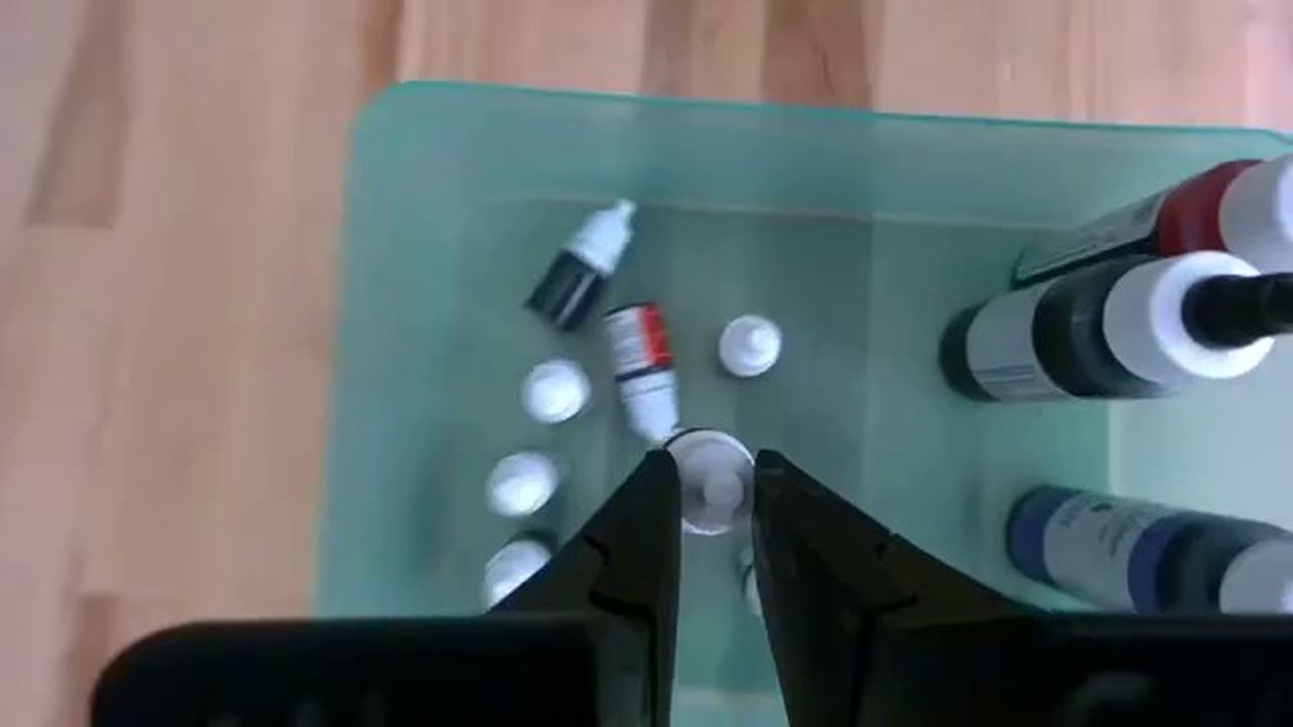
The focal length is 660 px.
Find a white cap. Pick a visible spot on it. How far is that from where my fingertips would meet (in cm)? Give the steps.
Where the fingertips would meet: at (717, 478), depth ≈ 10.9 cm
White cap: at (554, 392), depth ≈ 18.8 cm
Ahead = object depth - fingertip depth = 18.8 - 10.9 = 7.9 cm
Right of the fingertips ≈ -3.9 cm
Down from the fingertips ≈ -1.1 cm
Straight-line distance = sqrt(ahead^2 + right^2 + down^2) = sqrt(7.9^2 + (-3.9)^2 + (-1.1)^2) = 8.9 cm
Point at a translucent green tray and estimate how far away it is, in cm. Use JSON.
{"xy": [841, 221], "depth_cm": 23.3}
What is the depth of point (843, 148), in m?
0.220
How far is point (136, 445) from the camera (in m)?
0.228
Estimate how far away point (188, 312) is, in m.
0.231
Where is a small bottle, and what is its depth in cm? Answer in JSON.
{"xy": [1223, 213], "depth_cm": 14.7}
